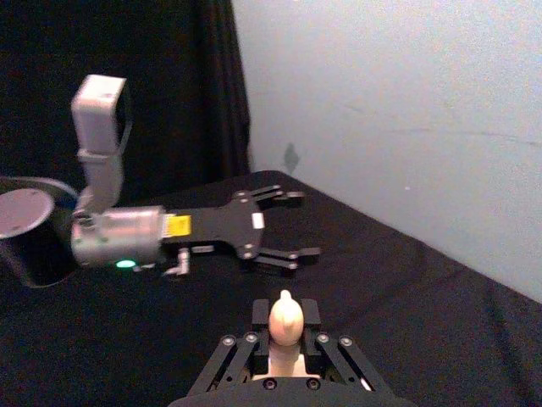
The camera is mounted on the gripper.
**Question:** So how far away from us is the point at column 431, row 329 in this picture? Roughly is fine.
**Answer:** approx. 36 centimeters

**Question:** Camera-to-point at column 494, row 112 range? Roughly is fine.
**Answer:** approx. 37 centimeters

**Question:** What's the depth to the point at column 450, row 153? Roughly is fine.
**Answer:** approx. 43 centimeters

**Question:** How long would a straight line from the point at column 465, row 359 to the point at column 164, row 38 be? Roughly is fine.
**Answer:** approx. 86 centimeters

**Question:** How far from the camera would you say the point at column 465, row 359 is? Roughly is fine.
**Answer:** approx. 32 centimeters

**Question:** How far does the point at column 273, row 58 lie from the point of view of this shot? Roughly is fine.
**Answer:** approx. 74 centimeters

**Question:** Can you estimate how far the point at column 450, row 153 is from the point at column 273, row 58? Roughly is fine.
**Answer:** approx. 46 centimeters

**Question:** What is the depth value of the point at column 164, row 38? Roughly is fine.
**Answer:** approx. 81 centimeters

